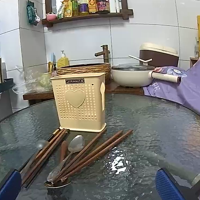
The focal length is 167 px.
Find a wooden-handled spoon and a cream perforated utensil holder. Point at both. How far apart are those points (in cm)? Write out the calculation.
Wooden-handled spoon: pixel (63, 150), depth ~ 36.4 cm
Cream perforated utensil holder: pixel (81, 106), depth ~ 44.4 cm
Gap across the image ~ 10.9 cm
Depth gap = 44.4 - 36.4 = 8.0 cm
Straight-line distance = sqrt(gap across the image**2 + depth gap**2) = sqrt(10.9**2 + 8.0**2) = 13.5 cm
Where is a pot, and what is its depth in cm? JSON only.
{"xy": [131, 74], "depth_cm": 91.3}
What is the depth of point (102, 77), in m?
0.417
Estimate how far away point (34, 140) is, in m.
0.443
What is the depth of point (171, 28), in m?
1.109
